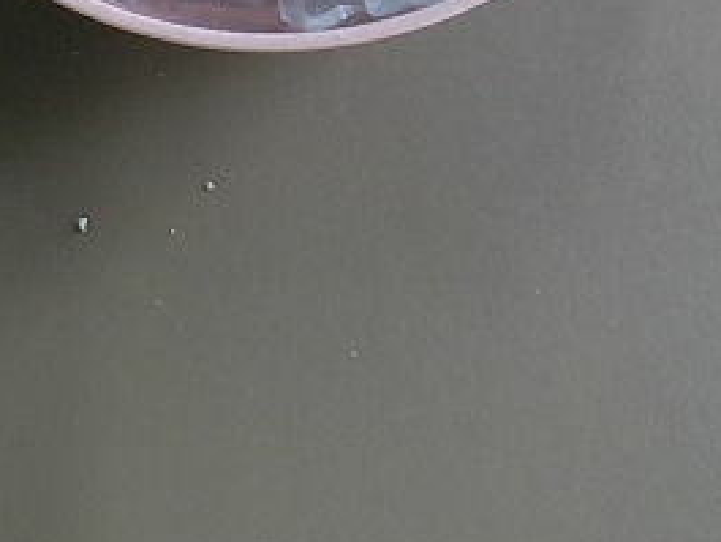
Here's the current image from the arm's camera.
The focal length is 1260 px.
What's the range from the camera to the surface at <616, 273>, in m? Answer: roughly 0.356 m
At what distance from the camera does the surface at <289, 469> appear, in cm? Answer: roughly 35.0 cm
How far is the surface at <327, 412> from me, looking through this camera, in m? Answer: roughly 0.351 m
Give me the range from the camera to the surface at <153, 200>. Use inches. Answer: roughly 13.7 in
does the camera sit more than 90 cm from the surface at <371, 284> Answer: no
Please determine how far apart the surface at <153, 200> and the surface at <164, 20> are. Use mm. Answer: roughly 86 mm
